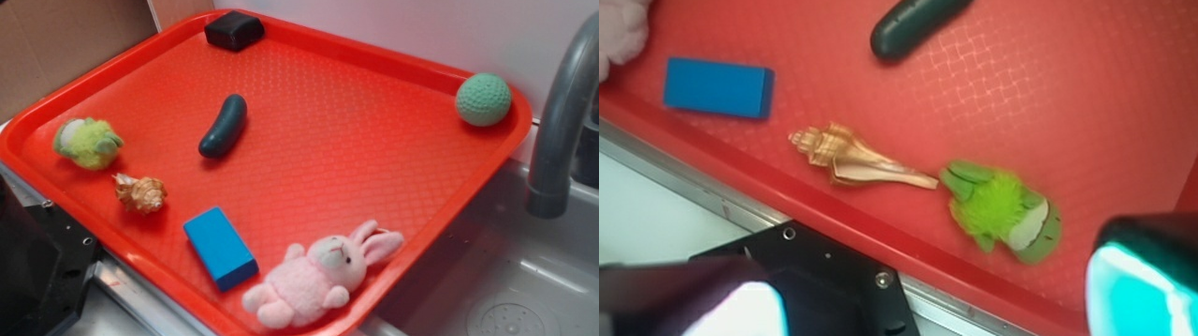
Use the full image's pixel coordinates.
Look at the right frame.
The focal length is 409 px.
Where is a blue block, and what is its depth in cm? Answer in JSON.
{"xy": [718, 87], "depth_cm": 22.6}
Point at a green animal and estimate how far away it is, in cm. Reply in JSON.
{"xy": [1003, 208], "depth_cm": 20.2}
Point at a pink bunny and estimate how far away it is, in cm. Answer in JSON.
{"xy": [613, 3], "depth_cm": 21.9}
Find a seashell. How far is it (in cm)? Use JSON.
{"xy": [857, 157], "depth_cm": 21.4}
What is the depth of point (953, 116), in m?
0.24
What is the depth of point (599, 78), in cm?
22.2
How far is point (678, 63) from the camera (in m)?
0.23
